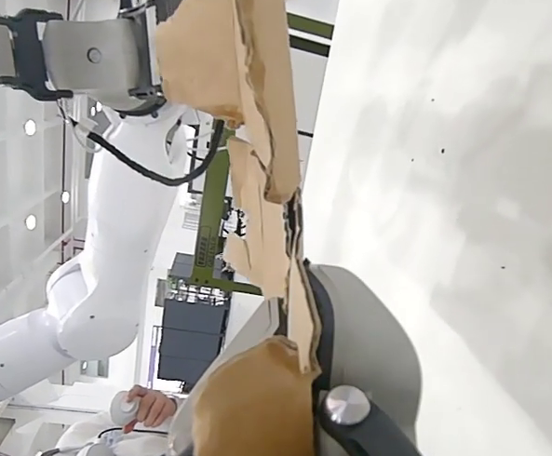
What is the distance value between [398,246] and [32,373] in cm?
45.4

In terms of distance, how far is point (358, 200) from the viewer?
1.447ft

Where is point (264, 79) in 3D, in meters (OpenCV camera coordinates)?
(-0.002, -0.033, 0.100)

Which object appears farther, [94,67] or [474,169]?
[94,67]

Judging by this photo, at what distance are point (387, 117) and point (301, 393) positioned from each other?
347 millimetres

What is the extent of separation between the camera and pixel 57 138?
17.448ft

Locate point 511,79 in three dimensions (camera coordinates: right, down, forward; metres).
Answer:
(0.125, -0.081, 0.231)

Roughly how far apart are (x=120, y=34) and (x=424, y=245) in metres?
0.225

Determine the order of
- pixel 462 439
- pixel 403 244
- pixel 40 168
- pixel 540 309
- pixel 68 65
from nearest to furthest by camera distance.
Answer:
pixel 540 309 < pixel 462 439 < pixel 68 65 < pixel 403 244 < pixel 40 168

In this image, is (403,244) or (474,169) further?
(403,244)

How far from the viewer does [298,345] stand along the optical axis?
0.102 meters

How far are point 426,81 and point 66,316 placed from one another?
1.437ft

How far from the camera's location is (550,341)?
0.574 feet

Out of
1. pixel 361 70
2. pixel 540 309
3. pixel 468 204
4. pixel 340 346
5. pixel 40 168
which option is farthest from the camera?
pixel 40 168

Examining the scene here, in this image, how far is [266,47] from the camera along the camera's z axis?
99 mm

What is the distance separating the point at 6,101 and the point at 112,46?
506.8 centimetres

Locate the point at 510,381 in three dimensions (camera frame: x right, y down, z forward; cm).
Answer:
(11.2, 7.0, 19.3)

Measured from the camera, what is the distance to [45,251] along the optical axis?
530.2cm

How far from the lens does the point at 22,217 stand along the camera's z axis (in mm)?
4968

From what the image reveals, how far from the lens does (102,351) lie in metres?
0.534

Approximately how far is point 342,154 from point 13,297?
5.297 m

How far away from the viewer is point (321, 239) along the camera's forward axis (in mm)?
553
